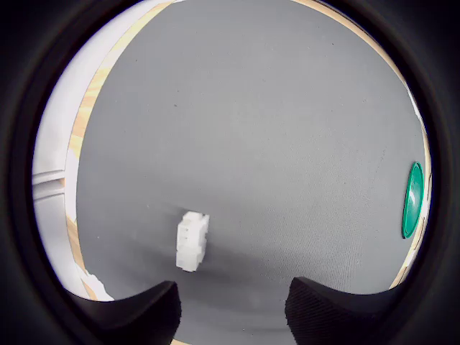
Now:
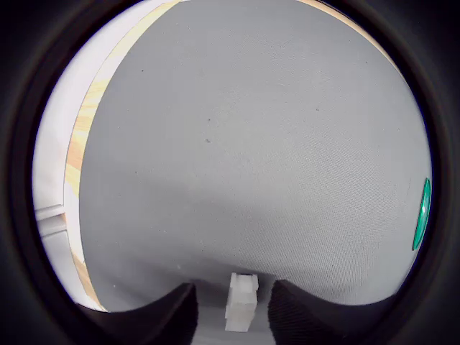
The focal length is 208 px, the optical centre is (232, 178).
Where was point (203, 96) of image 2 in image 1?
[176, 77]
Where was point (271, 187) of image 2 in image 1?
[219, 138]
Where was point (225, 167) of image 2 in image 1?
[186, 124]
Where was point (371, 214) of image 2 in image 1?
[325, 173]
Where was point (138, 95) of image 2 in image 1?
[132, 79]
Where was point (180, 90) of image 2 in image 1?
[161, 73]
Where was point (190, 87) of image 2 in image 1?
[168, 71]
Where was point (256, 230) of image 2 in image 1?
[207, 172]
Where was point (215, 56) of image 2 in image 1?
[188, 48]
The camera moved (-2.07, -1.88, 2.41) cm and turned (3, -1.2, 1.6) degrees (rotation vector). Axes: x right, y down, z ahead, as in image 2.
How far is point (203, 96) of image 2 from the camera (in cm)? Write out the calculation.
Match in image 1: (176, 77)
Lens distortion: too large to triangulate
Depth ≈ 8.5 cm
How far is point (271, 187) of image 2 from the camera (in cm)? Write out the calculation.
Match in image 1: (219, 138)
Lens distortion: small
Corrected for the turn = (219, 138) rotated by (-3, 1.2, -1.6) degrees = (223, 150)
Disparity in x = 223 − 271 = -48 px
Pixels from centre = 223 − 232 = -9 px
Depth = (focal length × move right − pixels from centre × move ahead) / disparity = (208 × (-2.07) − (-9) × 2.41) / (-48) = (-430.56 − (-21.69)) / (-48) = -408.87 / (-48) = 8.5 cm
